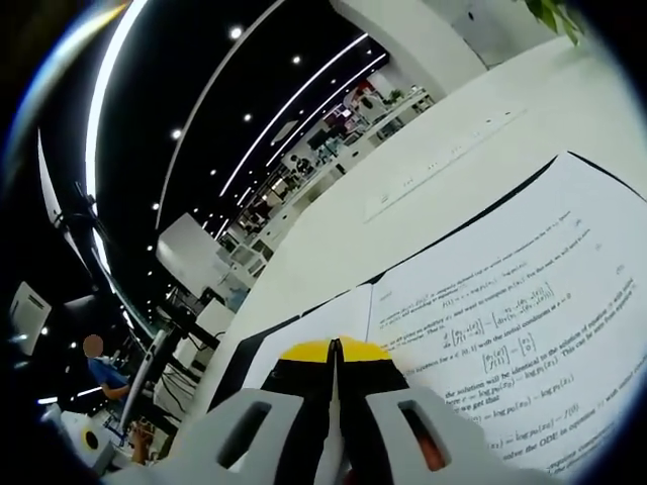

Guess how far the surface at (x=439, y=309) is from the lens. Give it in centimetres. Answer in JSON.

{"answer_cm": 10}

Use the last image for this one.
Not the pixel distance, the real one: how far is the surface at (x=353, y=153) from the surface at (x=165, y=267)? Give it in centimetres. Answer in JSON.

{"answer_cm": 475}

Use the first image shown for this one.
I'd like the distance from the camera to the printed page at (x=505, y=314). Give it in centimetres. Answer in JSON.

{"answer_cm": 7}

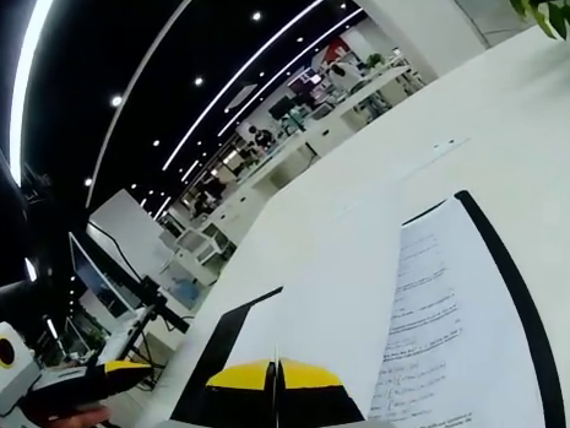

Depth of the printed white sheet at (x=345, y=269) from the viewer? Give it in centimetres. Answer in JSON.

{"answer_cm": 31}

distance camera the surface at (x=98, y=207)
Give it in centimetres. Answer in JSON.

{"answer_cm": 397}

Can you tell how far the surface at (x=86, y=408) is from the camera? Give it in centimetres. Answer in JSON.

{"answer_cm": 13}

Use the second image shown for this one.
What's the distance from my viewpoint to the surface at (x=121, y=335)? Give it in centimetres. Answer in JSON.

{"answer_cm": 45}

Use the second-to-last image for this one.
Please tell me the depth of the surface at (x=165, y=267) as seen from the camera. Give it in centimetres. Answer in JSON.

{"answer_cm": 389}

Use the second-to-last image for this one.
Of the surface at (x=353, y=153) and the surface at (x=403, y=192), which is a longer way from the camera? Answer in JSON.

{"answer": "surface at (x=353, y=153)"}

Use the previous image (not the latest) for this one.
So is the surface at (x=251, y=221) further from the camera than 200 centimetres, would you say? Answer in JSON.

{"answer": true}

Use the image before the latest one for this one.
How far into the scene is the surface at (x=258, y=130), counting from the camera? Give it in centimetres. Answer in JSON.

{"answer_cm": 424}

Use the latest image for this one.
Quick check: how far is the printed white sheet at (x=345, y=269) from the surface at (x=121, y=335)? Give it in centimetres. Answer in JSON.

{"answer_cm": 51}

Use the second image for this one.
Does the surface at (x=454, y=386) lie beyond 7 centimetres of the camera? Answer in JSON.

{"answer": true}

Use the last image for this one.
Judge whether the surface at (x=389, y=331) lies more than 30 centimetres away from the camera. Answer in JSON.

{"answer": false}

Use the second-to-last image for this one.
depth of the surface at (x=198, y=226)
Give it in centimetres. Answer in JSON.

{"answer_cm": 418}

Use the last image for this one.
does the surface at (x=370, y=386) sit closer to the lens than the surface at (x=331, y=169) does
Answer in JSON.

{"answer": true}

